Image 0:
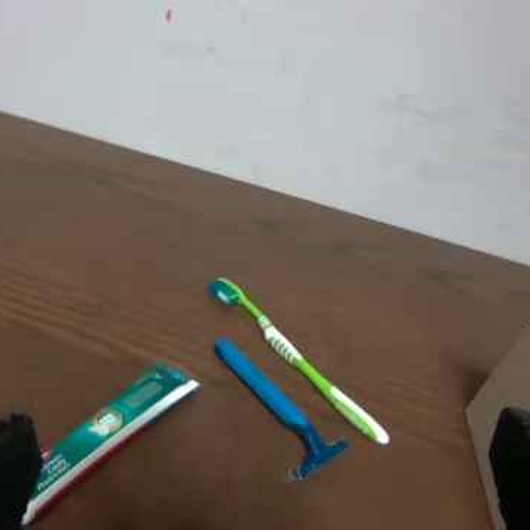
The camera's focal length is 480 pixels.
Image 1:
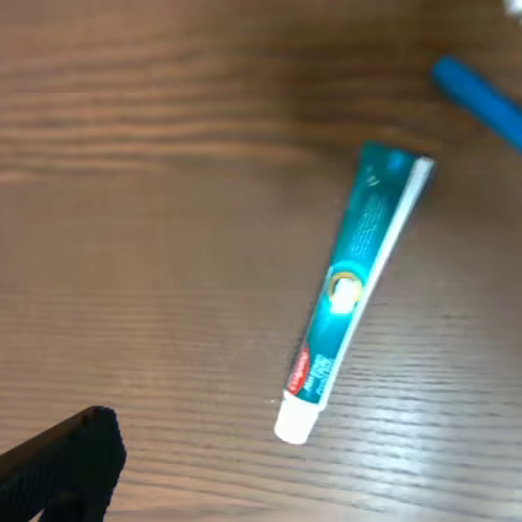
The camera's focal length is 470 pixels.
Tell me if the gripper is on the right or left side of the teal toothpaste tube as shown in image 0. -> Right
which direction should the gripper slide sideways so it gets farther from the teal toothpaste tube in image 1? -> Left
